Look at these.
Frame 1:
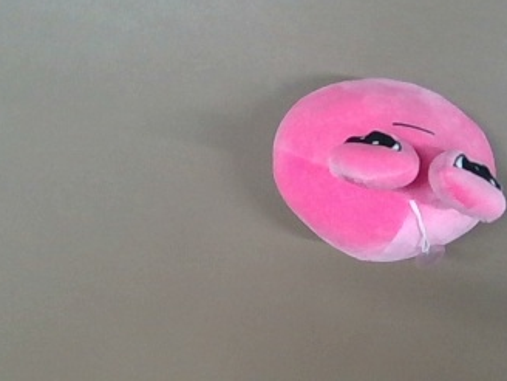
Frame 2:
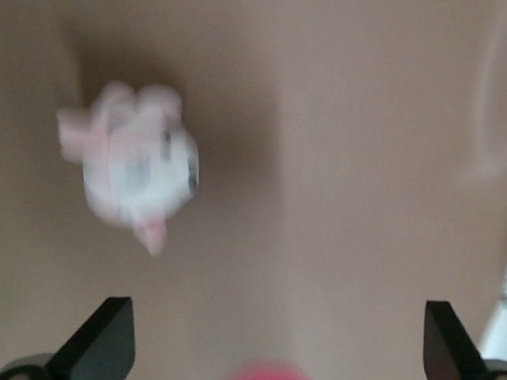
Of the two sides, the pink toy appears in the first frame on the right.
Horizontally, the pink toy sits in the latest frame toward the left.
